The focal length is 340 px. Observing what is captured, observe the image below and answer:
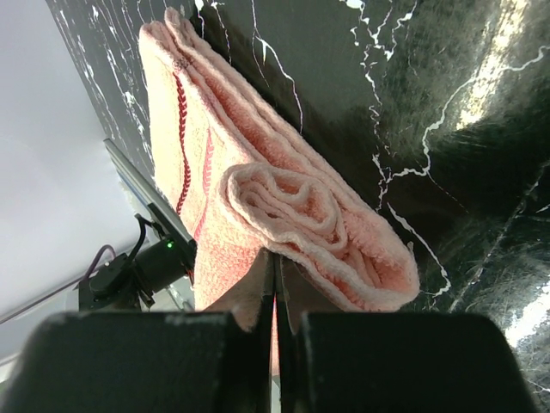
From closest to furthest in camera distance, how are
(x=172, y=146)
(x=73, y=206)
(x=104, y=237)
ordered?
(x=172, y=146) < (x=73, y=206) < (x=104, y=237)

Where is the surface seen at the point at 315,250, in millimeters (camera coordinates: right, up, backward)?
(13, -14, -119)

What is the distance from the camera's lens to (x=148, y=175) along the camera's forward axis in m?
0.46

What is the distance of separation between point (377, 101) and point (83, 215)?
0.75 meters

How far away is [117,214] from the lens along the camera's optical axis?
75.5cm

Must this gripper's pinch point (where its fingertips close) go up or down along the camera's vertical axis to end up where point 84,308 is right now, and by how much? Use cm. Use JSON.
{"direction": "down", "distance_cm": 9.8}

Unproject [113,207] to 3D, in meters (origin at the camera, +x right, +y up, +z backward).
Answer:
(-0.365, 0.005, -0.739)

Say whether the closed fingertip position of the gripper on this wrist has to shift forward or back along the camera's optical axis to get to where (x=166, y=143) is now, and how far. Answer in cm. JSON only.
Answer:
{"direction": "forward", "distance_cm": 7.0}

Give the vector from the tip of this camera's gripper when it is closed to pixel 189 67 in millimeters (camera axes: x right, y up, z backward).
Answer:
(-42, 89, -15)

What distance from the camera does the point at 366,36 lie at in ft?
0.33

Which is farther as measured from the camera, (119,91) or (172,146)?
(119,91)

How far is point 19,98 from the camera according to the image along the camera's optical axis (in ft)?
1.72

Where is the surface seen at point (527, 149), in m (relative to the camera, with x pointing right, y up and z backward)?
(0.061, 0.015, -0.081)

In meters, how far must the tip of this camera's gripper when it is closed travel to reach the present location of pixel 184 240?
0.35

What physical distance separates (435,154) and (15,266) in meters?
0.82

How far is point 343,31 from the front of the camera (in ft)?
0.35

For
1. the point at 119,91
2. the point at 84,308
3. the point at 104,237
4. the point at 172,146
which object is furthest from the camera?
the point at 104,237

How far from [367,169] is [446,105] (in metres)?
0.04

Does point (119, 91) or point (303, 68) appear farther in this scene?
point (119, 91)

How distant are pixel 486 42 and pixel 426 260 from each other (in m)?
0.07

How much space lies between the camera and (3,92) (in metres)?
0.51

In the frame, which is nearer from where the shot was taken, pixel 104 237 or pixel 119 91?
pixel 119 91

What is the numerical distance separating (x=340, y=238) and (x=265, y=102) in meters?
0.07

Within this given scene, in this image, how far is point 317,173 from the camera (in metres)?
0.14

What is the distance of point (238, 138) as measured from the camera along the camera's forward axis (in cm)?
14.9

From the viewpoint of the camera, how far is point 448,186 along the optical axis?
103 mm

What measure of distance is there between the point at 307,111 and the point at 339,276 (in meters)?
0.07
